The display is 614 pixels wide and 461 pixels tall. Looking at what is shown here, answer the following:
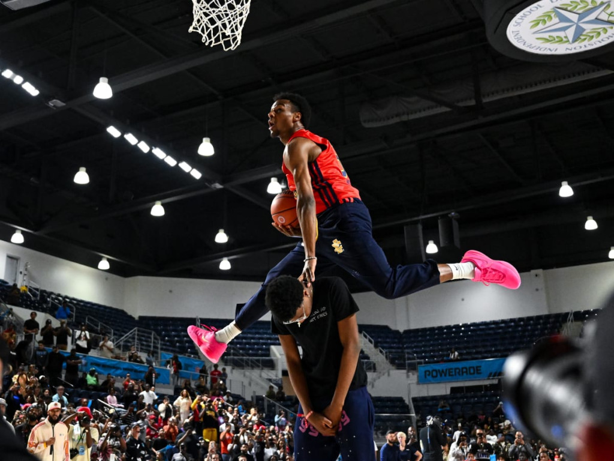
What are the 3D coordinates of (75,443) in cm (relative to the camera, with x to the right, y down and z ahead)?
(-372, 341, 1136)

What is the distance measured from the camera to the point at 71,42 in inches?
551

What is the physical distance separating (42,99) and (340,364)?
39.8ft

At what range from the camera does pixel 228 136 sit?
19.9 meters

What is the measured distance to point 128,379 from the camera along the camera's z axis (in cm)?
1842

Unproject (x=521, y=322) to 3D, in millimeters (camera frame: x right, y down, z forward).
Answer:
(8295, 3529, 27312)

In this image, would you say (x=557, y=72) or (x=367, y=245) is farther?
(x=557, y=72)

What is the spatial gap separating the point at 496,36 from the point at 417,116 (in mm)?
6594

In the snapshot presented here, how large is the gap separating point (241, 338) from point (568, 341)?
27198 millimetres

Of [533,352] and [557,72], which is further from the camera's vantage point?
[557,72]

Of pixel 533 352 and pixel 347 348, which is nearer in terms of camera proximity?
pixel 533 352

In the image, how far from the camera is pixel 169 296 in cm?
2922

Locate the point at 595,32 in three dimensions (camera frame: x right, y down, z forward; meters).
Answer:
(4.12, -2.83, 10.12)

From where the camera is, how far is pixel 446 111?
59.3 feet

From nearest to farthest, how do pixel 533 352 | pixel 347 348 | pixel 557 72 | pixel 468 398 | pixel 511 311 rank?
pixel 533 352
pixel 347 348
pixel 557 72
pixel 468 398
pixel 511 311

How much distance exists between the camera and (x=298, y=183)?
4.38 m

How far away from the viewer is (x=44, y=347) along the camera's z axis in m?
18.1

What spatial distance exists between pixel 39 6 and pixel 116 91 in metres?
2.18

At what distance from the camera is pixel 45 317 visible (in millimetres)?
21469

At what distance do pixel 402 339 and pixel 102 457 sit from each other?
1898 cm

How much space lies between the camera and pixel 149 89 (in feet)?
56.7

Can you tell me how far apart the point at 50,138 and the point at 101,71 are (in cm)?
489

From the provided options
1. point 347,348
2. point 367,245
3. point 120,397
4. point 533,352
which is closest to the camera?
point 533,352
